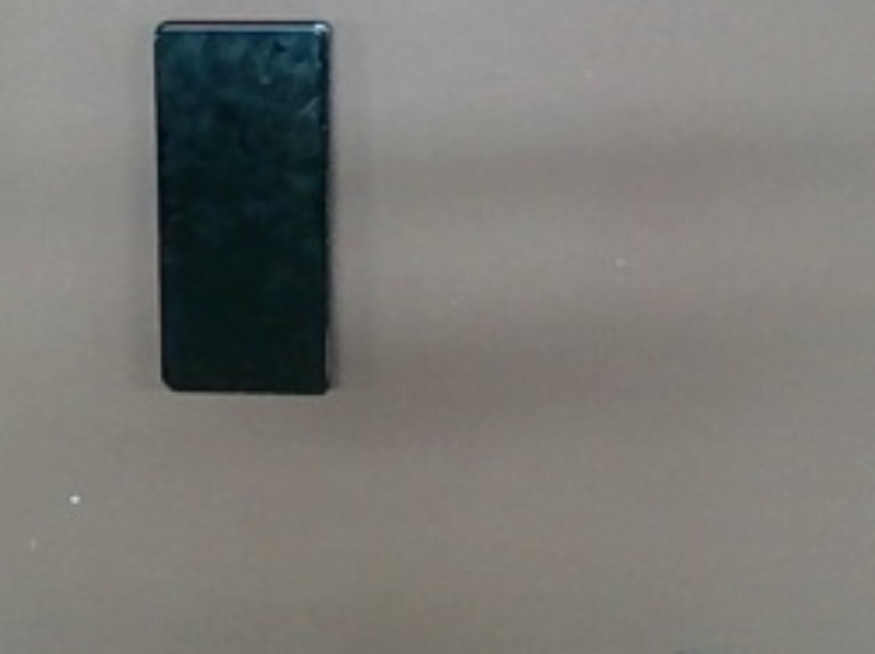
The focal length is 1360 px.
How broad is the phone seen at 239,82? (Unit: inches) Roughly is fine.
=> 3
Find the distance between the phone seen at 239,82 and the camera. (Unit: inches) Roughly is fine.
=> 22
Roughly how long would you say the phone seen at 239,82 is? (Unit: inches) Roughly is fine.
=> 6
